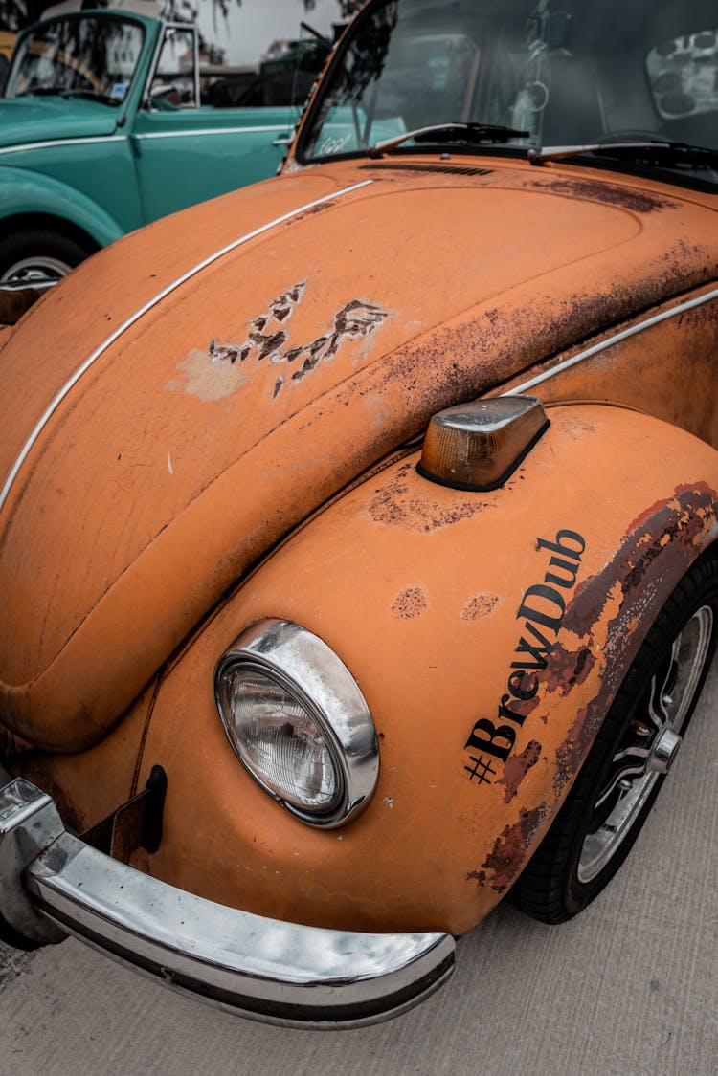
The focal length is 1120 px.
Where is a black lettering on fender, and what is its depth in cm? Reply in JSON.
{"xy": [535, 660], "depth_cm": 104.7}
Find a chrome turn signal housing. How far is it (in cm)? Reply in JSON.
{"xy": [482, 441], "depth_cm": 112.9}
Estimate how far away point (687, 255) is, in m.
1.444
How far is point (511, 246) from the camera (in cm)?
138.9
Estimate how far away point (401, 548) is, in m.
1.093
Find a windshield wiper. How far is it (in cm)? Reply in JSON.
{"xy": [450, 136], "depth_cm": 181.0}
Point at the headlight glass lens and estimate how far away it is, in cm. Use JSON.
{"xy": [280, 740], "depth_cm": 104.7}
